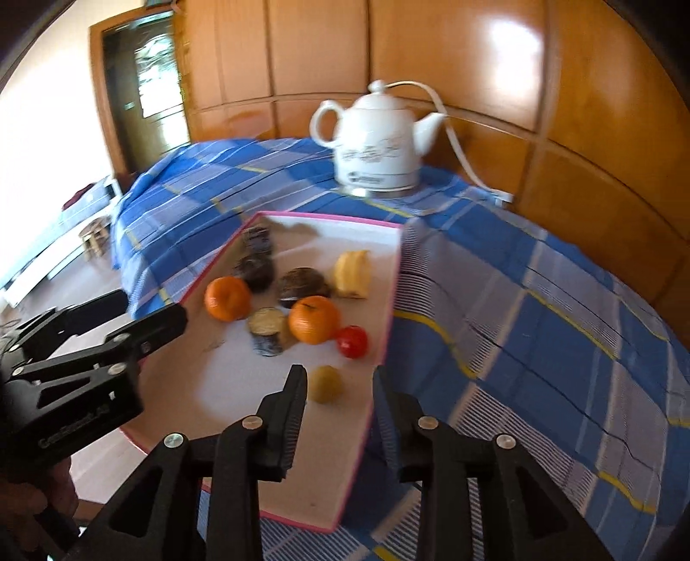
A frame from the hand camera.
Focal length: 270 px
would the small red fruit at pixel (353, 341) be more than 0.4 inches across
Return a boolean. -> true
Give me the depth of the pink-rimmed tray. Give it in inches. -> 7.7
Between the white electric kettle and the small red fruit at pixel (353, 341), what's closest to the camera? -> small red fruit
